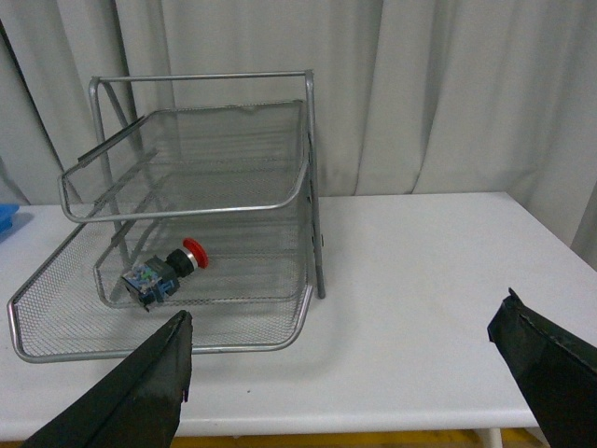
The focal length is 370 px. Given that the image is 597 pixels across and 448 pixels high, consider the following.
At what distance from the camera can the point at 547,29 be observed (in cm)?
57.7

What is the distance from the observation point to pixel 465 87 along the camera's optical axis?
0.622 metres

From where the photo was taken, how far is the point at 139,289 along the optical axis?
346 millimetres

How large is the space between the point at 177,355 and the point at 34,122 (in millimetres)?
763

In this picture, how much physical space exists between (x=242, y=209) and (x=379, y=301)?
0.237m

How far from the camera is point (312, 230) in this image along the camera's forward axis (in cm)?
45.8

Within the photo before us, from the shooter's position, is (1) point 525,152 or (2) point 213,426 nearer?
(2) point 213,426

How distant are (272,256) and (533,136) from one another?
0.525 m

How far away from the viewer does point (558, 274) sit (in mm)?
528

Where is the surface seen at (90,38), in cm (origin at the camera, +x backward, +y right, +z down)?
(-57.1, -32.3, -29.5)

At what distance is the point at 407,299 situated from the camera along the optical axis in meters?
0.495

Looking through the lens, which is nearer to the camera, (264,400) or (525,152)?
(264,400)

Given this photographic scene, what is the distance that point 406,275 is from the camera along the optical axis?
0.538 metres

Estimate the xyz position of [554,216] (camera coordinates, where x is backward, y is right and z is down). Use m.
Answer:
(-0.701, 0.487, -0.024)

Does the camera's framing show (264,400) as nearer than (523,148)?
Yes

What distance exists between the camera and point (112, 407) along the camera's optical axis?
0.066m

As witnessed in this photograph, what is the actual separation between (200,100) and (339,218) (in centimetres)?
31.9

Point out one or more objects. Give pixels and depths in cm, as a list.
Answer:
- rack (314, 225): 44.3 cm
- button (163, 271): 36.6 cm
